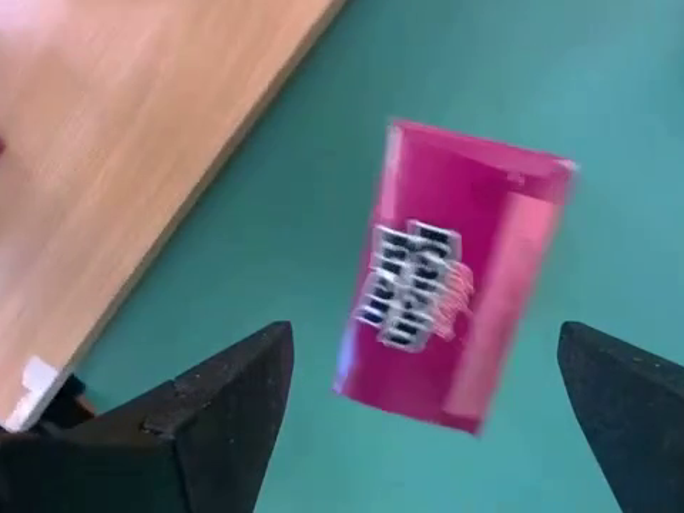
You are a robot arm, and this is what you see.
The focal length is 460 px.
Of the two, point 241,94 and point 334,431, the one nearest the camera is point 241,94.
Point 241,94 and point 416,90 sit about 80 millimeters from each other.
From the viewpoint of this photo, point 603,168 is 202 millimeters away.
The distance from the camera to point 649,345 is 214 millimeters.
